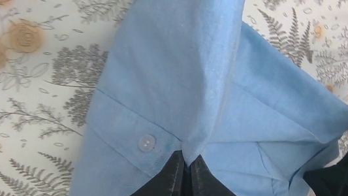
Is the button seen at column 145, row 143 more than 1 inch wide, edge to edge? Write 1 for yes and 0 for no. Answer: 0
